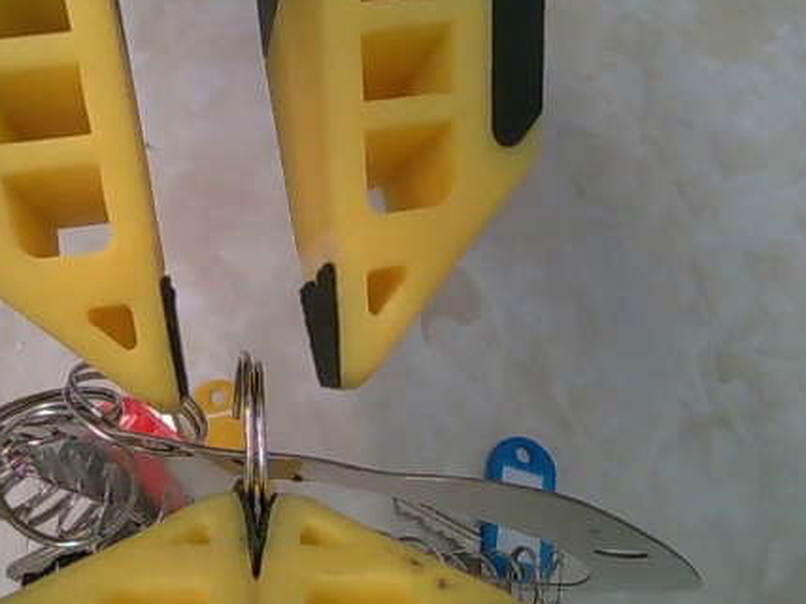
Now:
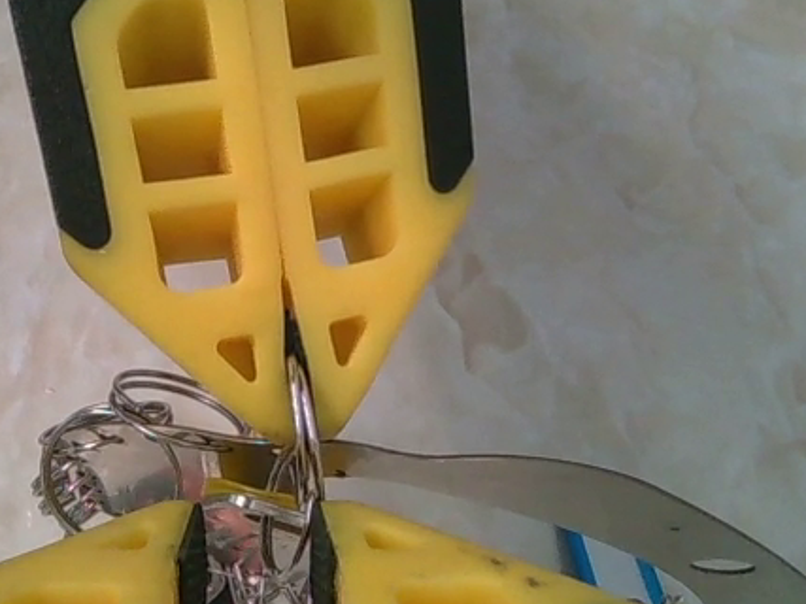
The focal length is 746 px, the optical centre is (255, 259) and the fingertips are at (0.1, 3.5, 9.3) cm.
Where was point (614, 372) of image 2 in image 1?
[559, 348]
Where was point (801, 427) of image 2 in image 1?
[719, 404]
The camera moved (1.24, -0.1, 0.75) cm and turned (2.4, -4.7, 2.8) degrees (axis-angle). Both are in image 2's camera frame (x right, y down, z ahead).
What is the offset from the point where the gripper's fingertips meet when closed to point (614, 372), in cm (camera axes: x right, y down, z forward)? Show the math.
Match in image 1: (559, 348)
Lens distortion: small
Without the rotation = (559, 348) rotated by (-2.4, 4.7, -2.8) degrees = (640, 367)
Disparity in x = 640 − 614 = 26 px
Pixels from centre = 640 − 255 = 385 px
Depth = (focal length × move right − pixels from centre × move ahead) ÷ disparity = (746 × 1.24 − 385 × 0.75) ÷ 26 = (925.04 − 288.75) ÷ 26 = 636.29 ÷ 26 = 24.5 cm
Right of the camera = (x − centre x) × depth ÷ focal length = (614 − 255) × 24.5 ÷ 746 = 11.8 cm
Down from the camera = (y − centre y) × depth ÷ focal length = (372 − 259) × 24.5 ÷ 746 = 3.7 cm
Offset = (right, down, depth) − fingertips = (11.8, 3.7, 24.5) − (0.1, 3.5, 9.3) = (11.7, 0.2, 15.2) cm
Between the fingers? no
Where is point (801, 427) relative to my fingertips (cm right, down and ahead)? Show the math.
Match in image 1: (719, 404)
Lens distortion: small
Without the rotation = (719, 404) rotated by (-2.4, 4.7, -2.8) degrees = (821, 420)
Disparity in x = 821 − 801 = 20 px
Pixels from centre = 821 − 255 = 566 px
Depth = (focal length × move right − pixels from centre × move ahead) ÷ disparity = (746 × 1.24 − 566 × 0.75) ÷ 20 = (925.04 − 424.5) ÷ 20 = 500.54 ÷ 20 = 25.0 cm
Right of the camera ≈ 18.6 cm
Down from the camera ≈ 5.8 cm
Offset = (right, down, depth) − fingertips = (18.6, 5.8, 25.0) − (0.1, 3.5, 9.3) = (18.5, 2.3, 15.7) cm
Between the fingers? no
